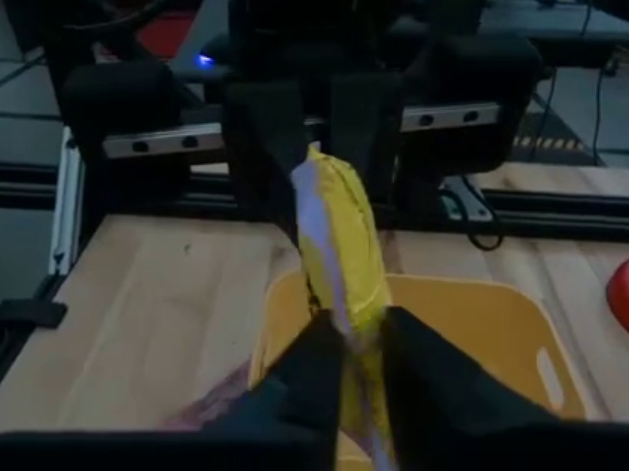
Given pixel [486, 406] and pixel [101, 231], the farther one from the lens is pixel [101, 231].
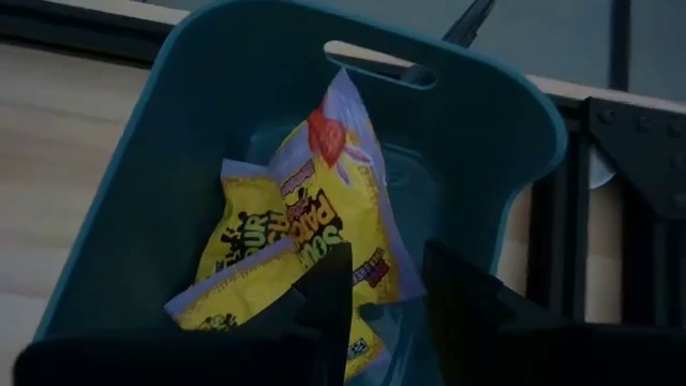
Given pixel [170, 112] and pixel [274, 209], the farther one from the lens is pixel [274, 209].
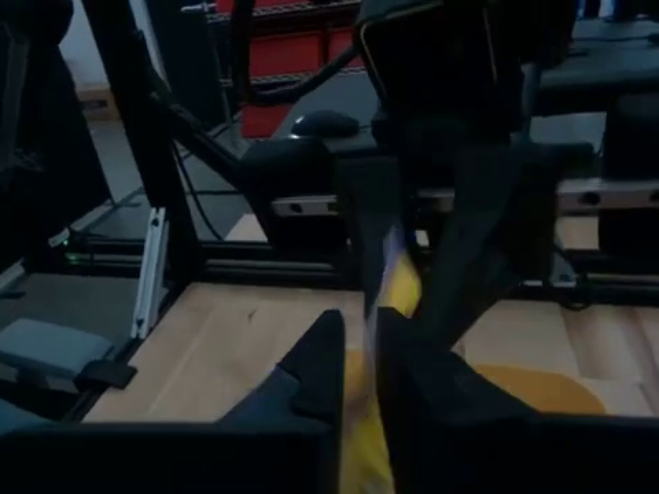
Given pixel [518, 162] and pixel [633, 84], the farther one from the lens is pixel [633, 84].
